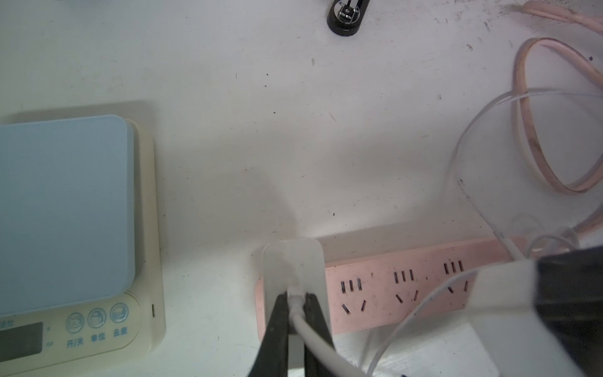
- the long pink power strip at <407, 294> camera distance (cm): 16
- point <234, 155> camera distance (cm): 20
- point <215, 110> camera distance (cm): 21
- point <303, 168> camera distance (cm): 20
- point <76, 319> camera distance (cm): 15
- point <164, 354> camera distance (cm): 17
